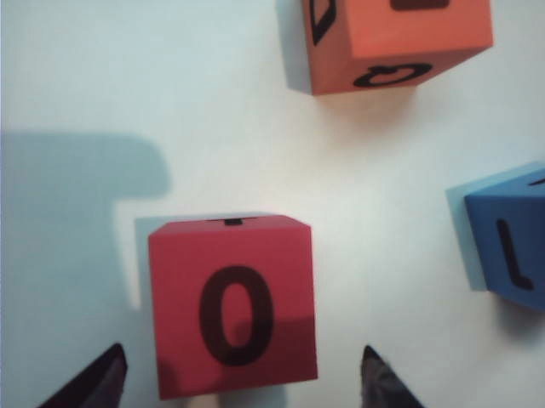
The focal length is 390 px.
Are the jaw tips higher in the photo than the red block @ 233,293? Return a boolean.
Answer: false
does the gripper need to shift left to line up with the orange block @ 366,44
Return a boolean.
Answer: false
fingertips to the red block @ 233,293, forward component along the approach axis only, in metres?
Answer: 0.028m
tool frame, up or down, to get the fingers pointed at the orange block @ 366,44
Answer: up
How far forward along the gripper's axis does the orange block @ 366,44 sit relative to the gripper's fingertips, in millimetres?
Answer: 68mm
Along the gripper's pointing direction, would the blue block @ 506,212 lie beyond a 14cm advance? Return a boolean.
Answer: false
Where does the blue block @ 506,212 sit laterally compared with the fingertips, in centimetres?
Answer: right: 10.2cm
